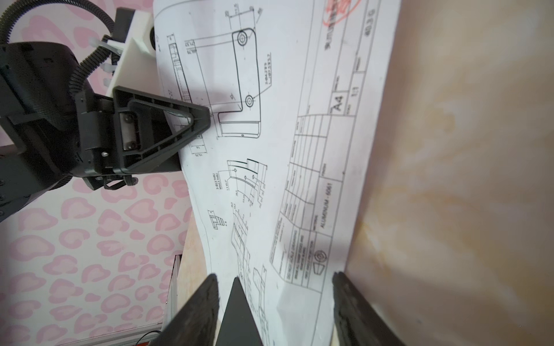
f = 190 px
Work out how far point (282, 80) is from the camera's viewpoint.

12.4 centimeters

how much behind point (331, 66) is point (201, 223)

14.0 centimeters

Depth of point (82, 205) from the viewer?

46.5 centimeters

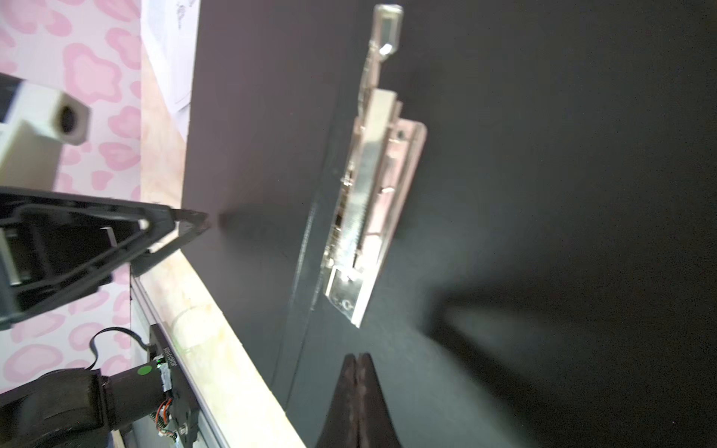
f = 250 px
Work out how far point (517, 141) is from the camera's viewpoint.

8.2 centimeters

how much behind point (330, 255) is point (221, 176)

8.7 centimeters

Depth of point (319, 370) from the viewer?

15.3 centimeters

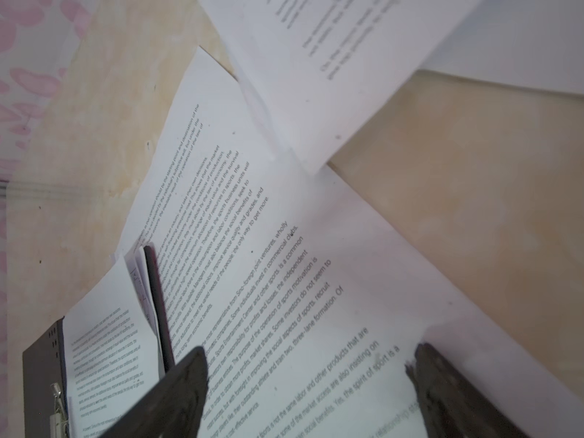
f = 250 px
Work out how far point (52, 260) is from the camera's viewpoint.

36.4 centimeters

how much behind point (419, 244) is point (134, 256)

13.3 centimeters

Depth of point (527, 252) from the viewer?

7.2 centimeters

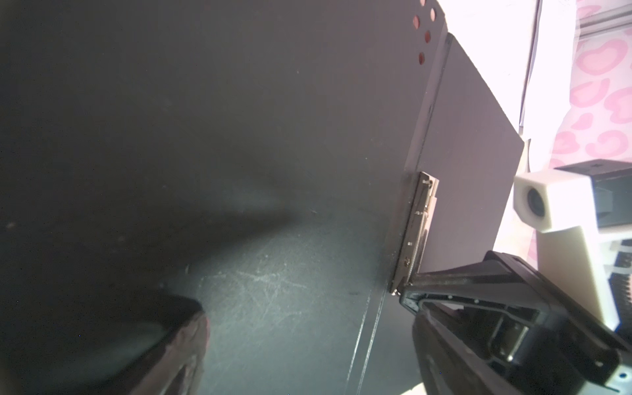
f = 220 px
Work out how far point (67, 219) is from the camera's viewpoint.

6.3 centimeters

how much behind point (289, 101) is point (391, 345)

9.3 centimeters

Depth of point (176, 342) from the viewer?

7.6 centimeters

